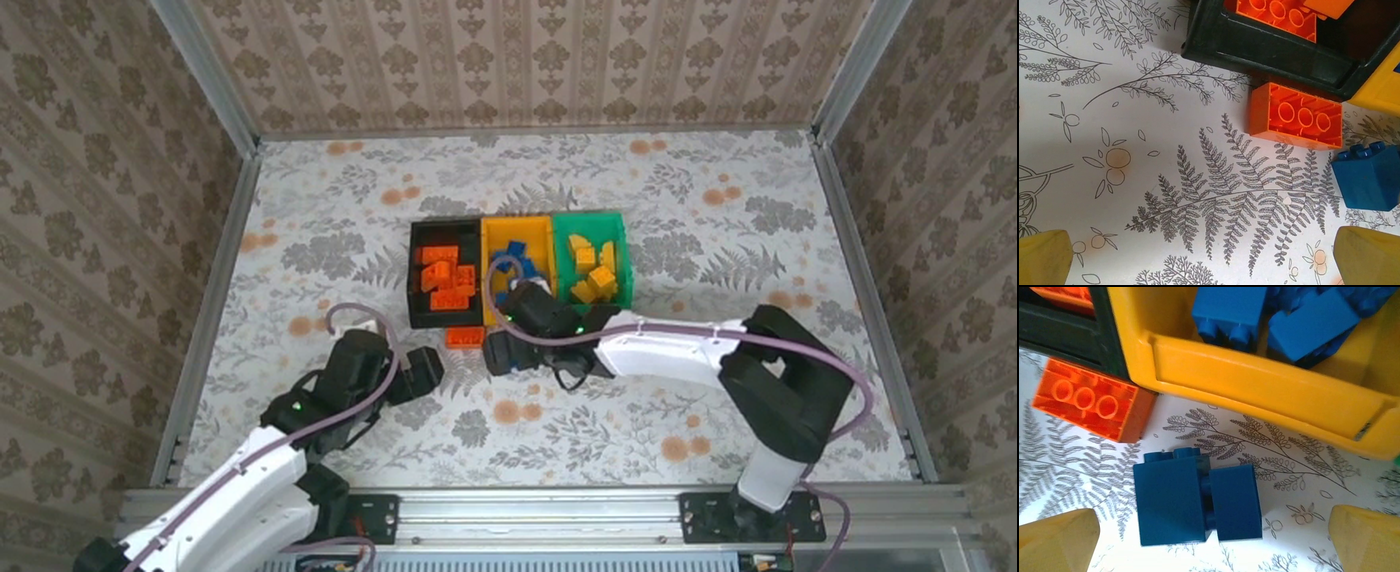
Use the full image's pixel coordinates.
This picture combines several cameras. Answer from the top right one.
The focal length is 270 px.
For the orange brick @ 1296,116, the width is 0.03 m.
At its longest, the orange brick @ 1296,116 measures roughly 0.07 m.
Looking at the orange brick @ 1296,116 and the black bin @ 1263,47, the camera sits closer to the black bin.
